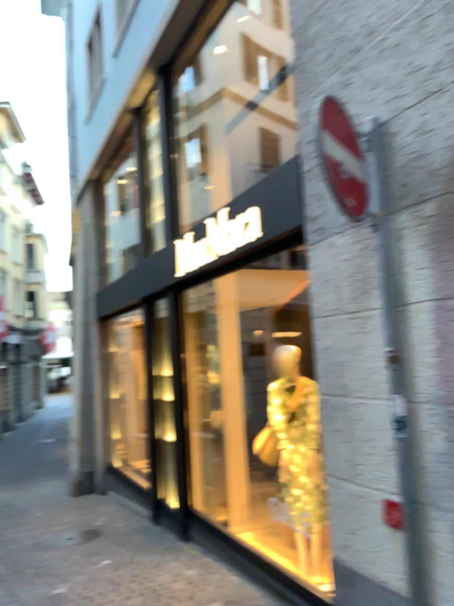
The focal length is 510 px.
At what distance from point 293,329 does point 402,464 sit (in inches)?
86.4

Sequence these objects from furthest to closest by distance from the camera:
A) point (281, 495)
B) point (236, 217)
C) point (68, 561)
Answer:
point (68, 561) > point (281, 495) > point (236, 217)

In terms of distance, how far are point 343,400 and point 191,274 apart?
7.18 feet

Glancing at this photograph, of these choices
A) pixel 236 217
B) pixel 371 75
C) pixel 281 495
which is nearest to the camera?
pixel 371 75

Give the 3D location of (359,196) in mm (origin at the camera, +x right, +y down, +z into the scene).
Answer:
(609, -456, 2324)

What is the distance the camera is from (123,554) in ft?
15.2

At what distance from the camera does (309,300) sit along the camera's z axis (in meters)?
2.95

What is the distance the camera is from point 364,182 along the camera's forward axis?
247cm

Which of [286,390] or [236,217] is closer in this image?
[236,217]

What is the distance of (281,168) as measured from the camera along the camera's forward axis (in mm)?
3180

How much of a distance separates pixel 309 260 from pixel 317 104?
0.87m

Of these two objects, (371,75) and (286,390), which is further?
(286,390)

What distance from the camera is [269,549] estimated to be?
4.16m

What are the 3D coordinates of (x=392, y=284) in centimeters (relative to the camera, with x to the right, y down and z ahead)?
(77, -6, 235)

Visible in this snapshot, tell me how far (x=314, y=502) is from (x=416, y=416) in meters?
1.00

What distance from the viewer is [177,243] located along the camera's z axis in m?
4.88

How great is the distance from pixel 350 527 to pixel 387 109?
2.10m

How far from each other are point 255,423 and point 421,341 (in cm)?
278

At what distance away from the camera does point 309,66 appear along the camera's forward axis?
293 centimetres

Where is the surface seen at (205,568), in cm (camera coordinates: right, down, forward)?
(-17, 224, 420)

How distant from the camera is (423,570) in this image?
2.22 metres

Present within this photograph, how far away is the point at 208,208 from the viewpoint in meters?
4.78
